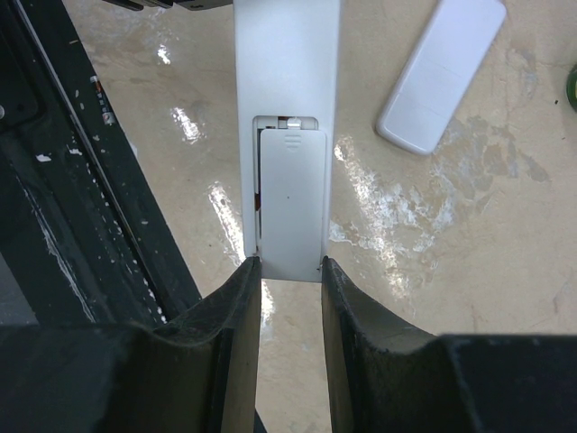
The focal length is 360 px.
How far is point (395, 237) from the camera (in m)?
0.327
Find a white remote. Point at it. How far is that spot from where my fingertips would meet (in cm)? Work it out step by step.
Where the fingertips would meet: pixel (292, 264), depth ≈ 14.9 cm
White remote: pixel (442, 67), depth ≈ 28.6 cm
Forward = object depth − fingertip depth = 28.6 − 14.9 = 13.7 cm
Right of the fingertips ≈ 12.1 cm
Down from the fingertips ≈ -14.4 cm
Total distance = √(forward² + right² + down²) = √(13.7² + 12.1² + (-14.4)²) = 23.3 cm
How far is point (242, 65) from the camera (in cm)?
11.9
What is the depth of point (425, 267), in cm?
33.2
